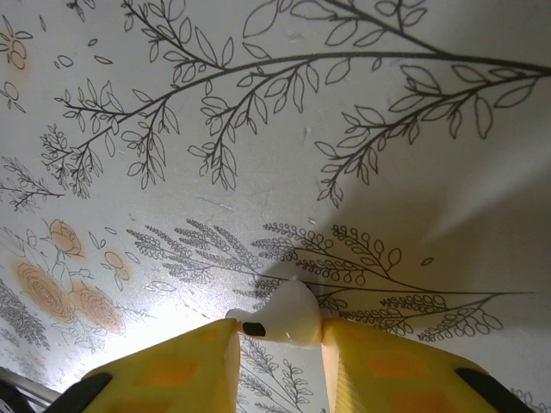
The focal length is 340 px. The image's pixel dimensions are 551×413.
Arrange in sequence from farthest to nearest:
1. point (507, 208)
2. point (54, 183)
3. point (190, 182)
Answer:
point (54, 183) > point (190, 182) > point (507, 208)

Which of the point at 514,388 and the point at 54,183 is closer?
the point at 514,388

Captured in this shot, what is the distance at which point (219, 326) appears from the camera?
8.4 centimetres

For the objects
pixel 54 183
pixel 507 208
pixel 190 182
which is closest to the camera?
pixel 507 208

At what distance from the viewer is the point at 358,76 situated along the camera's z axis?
0.061 metres

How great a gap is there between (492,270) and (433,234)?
0.044 ft

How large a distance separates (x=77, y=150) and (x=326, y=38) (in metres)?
0.085

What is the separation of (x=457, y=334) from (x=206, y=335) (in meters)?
0.059

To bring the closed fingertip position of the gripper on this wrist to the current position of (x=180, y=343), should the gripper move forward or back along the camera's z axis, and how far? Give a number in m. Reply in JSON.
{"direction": "back", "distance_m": 0.018}

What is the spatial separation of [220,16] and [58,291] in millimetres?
156

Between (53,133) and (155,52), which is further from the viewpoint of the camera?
(53,133)

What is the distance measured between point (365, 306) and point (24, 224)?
0.144 metres

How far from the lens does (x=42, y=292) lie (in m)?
0.170

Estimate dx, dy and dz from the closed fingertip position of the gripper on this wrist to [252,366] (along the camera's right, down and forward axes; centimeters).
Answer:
(-1.0, 2.3, 2.8)

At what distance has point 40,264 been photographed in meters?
0.155

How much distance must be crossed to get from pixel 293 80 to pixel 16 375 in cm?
35.2

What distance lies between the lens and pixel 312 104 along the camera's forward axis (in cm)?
6.7

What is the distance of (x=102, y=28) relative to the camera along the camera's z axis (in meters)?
0.079

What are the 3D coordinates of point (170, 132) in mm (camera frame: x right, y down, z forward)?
(-27, -19, 85)

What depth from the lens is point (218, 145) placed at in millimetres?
81

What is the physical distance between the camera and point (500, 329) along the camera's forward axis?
7.3 cm

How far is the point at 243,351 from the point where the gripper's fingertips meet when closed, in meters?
0.033

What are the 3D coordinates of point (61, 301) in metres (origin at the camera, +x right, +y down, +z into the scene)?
(-0.108, 0.047, 0.166)

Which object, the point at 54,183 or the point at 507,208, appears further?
the point at 54,183

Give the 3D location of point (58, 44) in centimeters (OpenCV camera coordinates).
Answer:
(-5.8, -4.2, 8.7)

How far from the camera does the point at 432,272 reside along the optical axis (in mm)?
74

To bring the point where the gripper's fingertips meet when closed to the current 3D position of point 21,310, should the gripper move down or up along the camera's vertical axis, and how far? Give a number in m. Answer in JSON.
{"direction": "down", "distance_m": 0.026}
